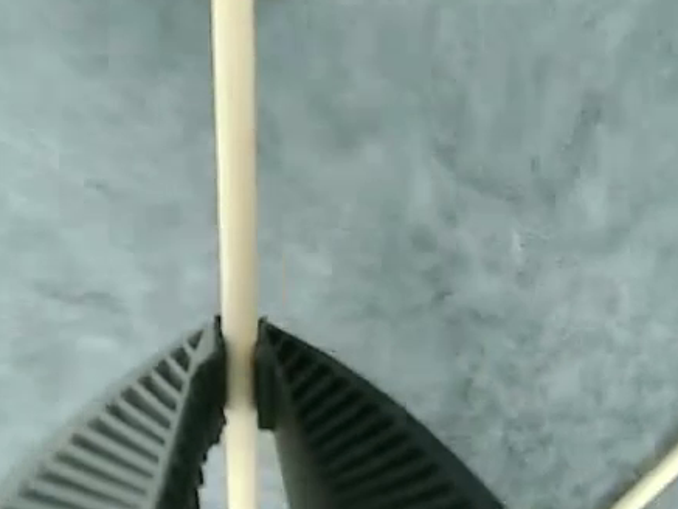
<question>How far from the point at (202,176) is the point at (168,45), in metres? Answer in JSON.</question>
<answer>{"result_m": 0.040}</answer>
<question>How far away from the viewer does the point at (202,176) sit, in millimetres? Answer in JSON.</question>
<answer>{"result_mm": 216}</answer>
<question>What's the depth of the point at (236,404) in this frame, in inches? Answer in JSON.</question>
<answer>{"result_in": 5.1}</answer>
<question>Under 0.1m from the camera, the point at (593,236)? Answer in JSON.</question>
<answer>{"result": false}</answer>
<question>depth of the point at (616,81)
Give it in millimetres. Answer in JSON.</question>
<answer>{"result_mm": 195}</answer>
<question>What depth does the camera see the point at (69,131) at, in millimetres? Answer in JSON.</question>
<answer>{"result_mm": 217}</answer>
